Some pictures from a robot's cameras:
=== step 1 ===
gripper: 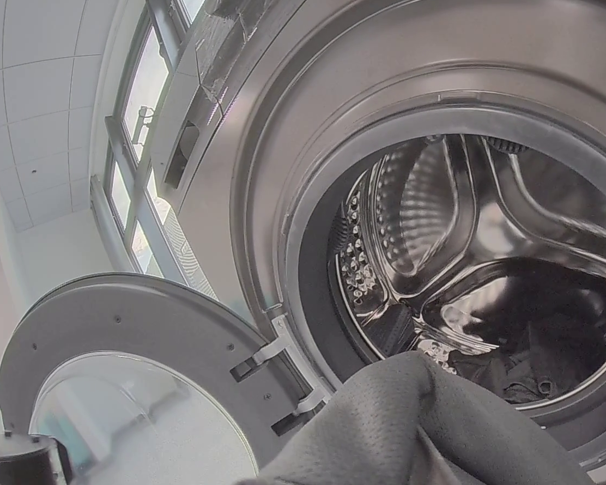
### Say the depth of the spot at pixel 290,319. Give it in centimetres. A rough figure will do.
It's 30 cm away.

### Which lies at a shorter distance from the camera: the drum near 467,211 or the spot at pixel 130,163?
The drum near 467,211 is in front.

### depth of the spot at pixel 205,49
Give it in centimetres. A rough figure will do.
It's about 24 cm away.

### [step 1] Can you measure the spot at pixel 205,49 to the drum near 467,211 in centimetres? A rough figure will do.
roughly 40 cm

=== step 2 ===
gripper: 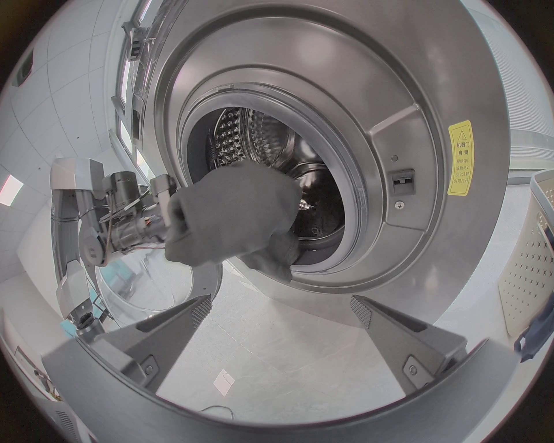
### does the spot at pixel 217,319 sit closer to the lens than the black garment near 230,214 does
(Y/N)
N

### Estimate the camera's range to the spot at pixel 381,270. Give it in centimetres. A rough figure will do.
Depth: 18 cm.

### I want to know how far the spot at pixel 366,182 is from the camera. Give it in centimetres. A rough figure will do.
11 cm or so.

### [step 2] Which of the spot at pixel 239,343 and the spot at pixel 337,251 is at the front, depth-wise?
It looks like the spot at pixel 337,251 is nearer.

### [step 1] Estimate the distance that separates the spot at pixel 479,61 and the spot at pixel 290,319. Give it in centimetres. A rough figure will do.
Looks like 28 cm.

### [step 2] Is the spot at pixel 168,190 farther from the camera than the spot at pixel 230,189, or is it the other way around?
The spot at pixel 168,190, it's more distant.

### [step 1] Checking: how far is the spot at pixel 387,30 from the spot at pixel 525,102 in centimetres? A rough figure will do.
9 cm or so.

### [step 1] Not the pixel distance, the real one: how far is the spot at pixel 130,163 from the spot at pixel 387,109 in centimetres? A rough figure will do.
~304 cm

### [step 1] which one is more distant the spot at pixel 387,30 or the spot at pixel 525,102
It's the spot at pixel 387,30.

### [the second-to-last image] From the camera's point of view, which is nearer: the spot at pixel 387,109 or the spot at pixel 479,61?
The spot at pixel 479,61 sits closer.

